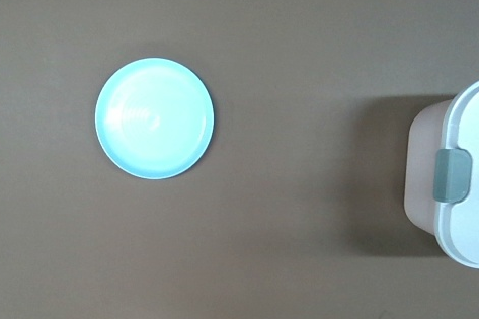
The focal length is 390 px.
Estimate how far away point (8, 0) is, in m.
0.610
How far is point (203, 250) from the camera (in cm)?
65.7
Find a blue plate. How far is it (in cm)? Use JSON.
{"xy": [155, 116], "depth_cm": 62.0}
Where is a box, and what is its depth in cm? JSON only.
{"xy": [464, 182], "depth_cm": 46.9}
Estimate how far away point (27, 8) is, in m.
0.610
